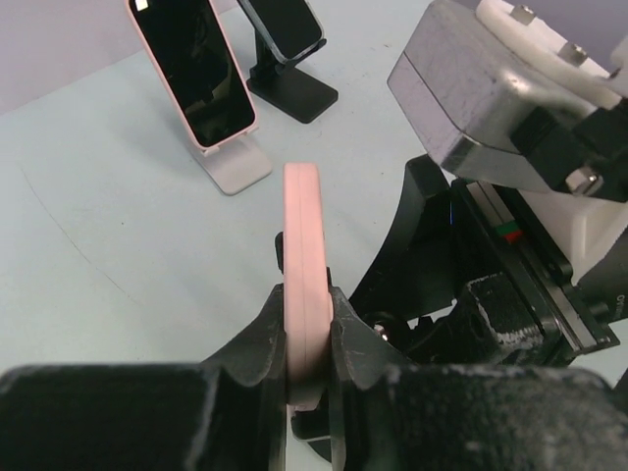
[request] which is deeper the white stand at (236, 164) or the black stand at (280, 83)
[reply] black stand
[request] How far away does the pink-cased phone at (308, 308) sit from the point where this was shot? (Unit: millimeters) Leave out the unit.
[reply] 107
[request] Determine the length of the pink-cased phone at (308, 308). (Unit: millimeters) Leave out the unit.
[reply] 76
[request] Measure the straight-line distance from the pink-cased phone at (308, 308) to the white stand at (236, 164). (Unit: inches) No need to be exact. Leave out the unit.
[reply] 15
